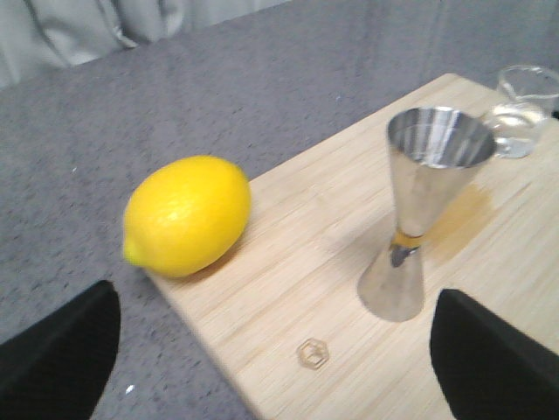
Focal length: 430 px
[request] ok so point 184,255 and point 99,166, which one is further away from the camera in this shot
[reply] Point 99,166.
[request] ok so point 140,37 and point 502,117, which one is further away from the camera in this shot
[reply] Point 140,37.
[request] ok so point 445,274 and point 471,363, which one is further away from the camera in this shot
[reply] Point 445,274.
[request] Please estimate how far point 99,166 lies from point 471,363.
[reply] Around 36.5 cm.
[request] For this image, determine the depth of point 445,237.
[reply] Around 30.3 cm.
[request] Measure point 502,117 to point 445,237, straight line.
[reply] Around 13.3 cm.
